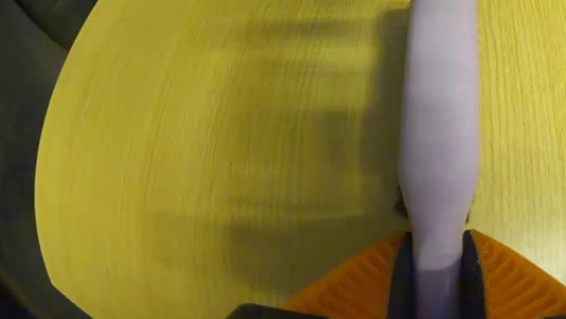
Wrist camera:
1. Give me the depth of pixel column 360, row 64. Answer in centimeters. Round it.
Approximately 20 centimeters.
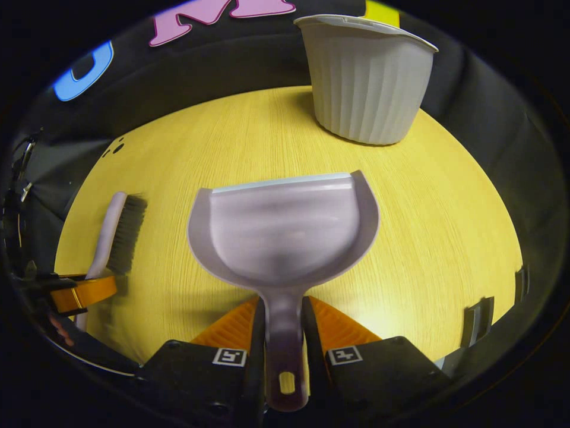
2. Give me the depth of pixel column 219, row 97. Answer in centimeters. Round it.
Approximately 46 centimeters.
